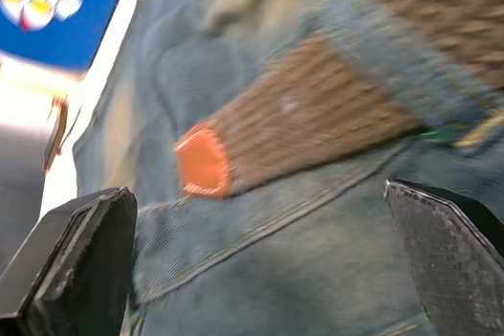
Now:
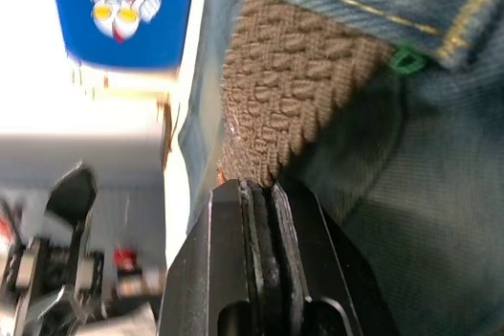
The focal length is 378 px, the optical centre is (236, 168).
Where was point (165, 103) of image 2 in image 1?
[63, 103]
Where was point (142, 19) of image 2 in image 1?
[55, 15]
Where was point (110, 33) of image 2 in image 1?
[15, 19]
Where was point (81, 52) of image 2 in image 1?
out of view
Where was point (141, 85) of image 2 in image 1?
[38, 79]
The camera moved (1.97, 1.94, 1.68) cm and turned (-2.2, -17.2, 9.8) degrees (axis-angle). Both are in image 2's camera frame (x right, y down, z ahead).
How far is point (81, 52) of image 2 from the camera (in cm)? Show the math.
Same point in image 1: out of view, so can't triangulate
Depth by eye ≈ 66.3 cm
